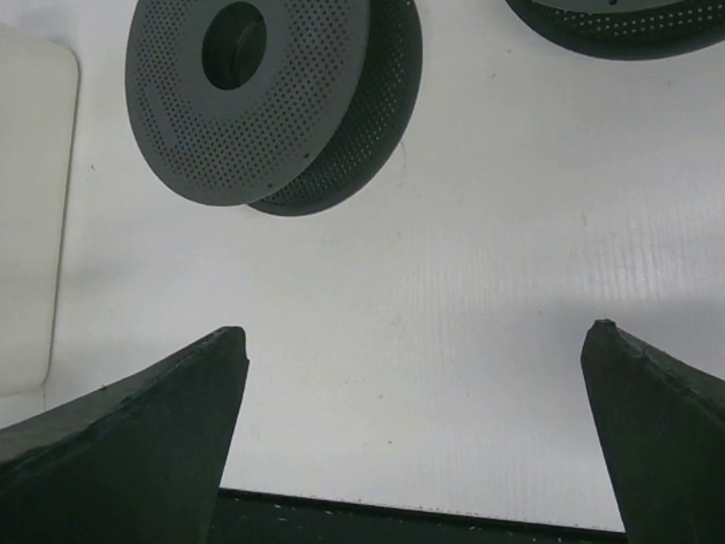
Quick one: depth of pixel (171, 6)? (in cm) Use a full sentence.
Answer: From the lens, pixel (171, 6) is about 39.2 cm away.
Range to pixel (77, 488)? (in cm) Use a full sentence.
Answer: Pixel (77, 488) appears at a camera distance of 7.9 cm.
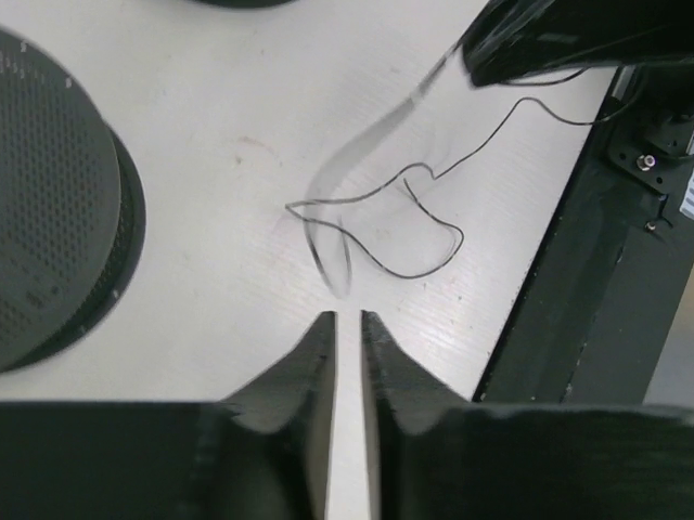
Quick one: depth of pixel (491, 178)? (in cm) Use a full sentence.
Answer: From the lens, pixel (491, 178) is about 37.8 cm away.
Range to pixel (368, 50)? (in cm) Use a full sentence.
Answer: Pixel (368, 50) appears at a camera distance of 36.9 cm.
